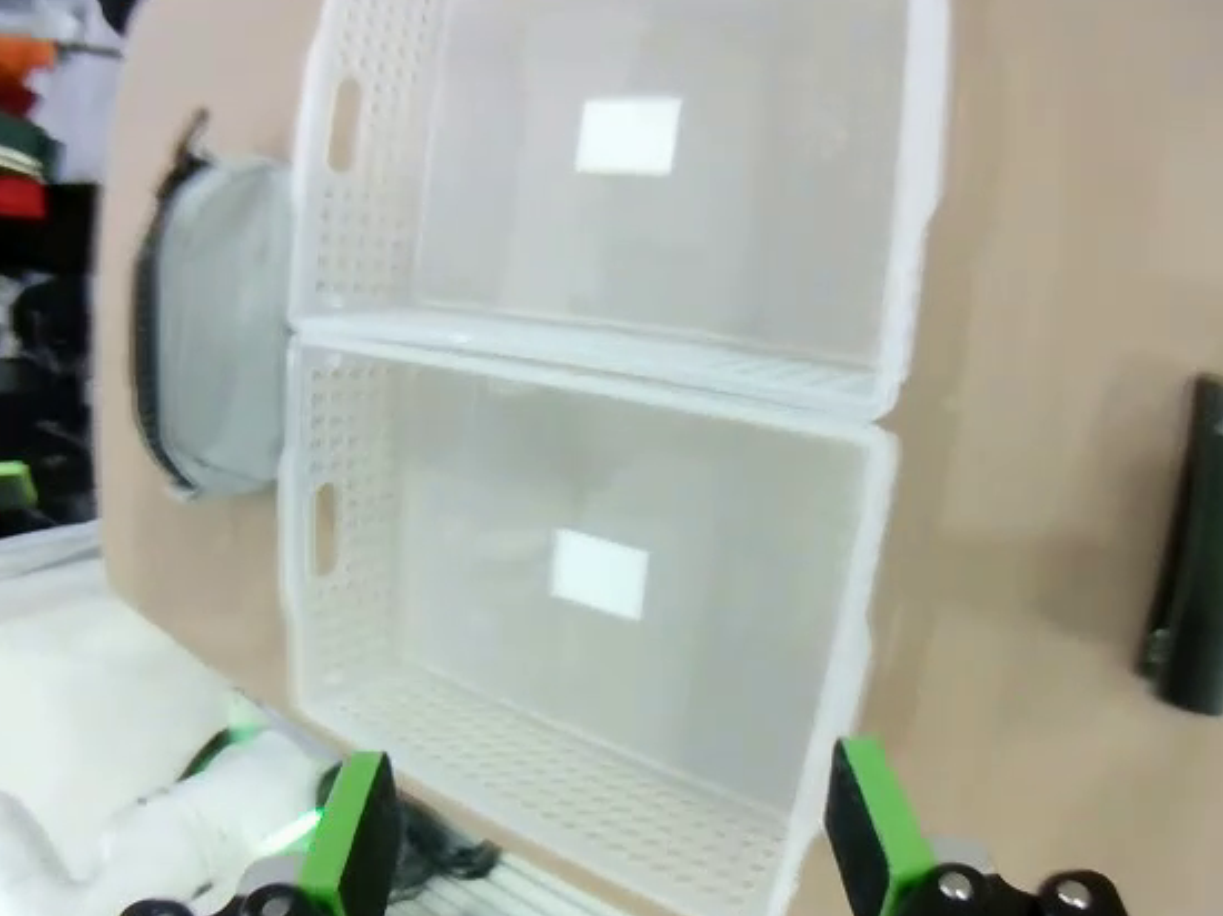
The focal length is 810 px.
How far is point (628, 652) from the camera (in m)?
0.391
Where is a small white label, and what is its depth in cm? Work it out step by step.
Location: (597, 572)
Edges: (589, 606), (607, 541)
Apparent span = √((607 - 589)² + (606 - 541)²) = 67 px
Real span ≈ 3.4 cm
Depth = focal length · real span / apparent span = 810 · 3.4 / 67 = 41.1 cm
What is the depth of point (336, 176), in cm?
35.9
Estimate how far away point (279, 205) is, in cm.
45.0
